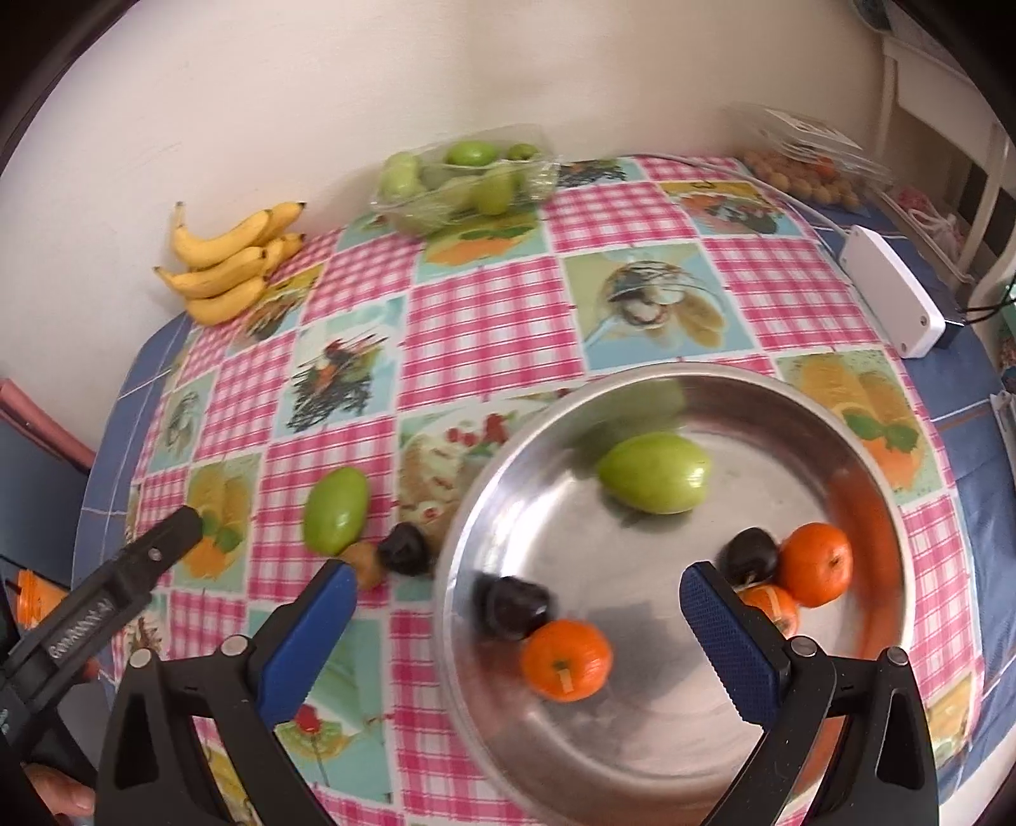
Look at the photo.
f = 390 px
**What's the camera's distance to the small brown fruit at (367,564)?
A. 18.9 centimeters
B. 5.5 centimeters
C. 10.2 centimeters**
A. 18.9 centimeters

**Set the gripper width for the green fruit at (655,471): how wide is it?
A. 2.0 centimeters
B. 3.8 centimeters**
B. 3.8 centimeters

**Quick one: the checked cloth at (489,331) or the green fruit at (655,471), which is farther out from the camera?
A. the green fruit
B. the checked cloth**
B. the checked cloth

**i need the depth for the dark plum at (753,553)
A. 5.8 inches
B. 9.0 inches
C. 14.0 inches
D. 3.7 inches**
A. 5.8 inches

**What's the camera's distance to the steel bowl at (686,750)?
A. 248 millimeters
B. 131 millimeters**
B. 131 millimeters

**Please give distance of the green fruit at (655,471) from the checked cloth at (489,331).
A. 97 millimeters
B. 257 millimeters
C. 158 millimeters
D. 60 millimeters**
C. 158 millimeters

